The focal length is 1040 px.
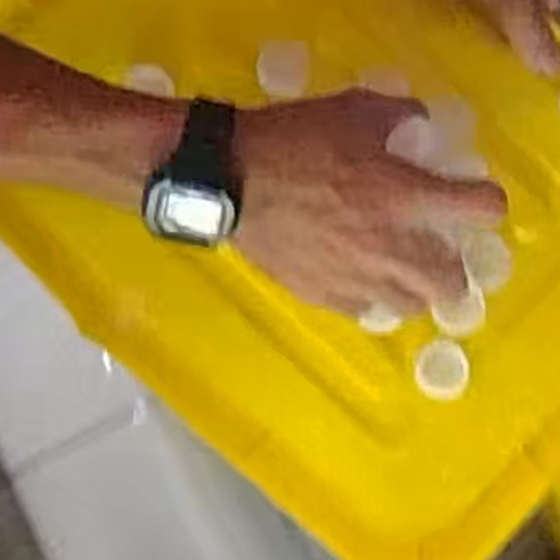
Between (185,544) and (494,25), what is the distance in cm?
101.6

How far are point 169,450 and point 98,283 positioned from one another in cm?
93.8

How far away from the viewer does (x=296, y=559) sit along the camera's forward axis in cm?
142.6

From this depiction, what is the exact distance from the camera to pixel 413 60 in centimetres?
56.5

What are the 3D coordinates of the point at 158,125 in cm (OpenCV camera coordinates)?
(-5.4, -6.9, 46.7)

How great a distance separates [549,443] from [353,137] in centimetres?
21.3

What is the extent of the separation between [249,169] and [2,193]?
15.3 cm

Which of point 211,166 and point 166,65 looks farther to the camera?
point 166,65

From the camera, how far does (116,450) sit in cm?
144.8

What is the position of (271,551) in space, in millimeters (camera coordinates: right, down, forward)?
(-10, 367, 1429)

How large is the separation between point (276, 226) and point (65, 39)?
180 millimetres

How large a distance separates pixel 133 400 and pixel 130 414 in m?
0.021

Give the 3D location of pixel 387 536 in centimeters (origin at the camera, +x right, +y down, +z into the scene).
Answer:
(5.8, 13.8, 56.3)

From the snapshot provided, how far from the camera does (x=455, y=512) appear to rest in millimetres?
566

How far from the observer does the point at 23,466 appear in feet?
4.589

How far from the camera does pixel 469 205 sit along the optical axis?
0.473 m

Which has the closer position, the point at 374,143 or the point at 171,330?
the point at 374,143

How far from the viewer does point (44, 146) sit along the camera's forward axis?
0.476 m

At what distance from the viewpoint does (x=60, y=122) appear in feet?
1.529

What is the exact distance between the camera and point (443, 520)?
56.5 centimetres
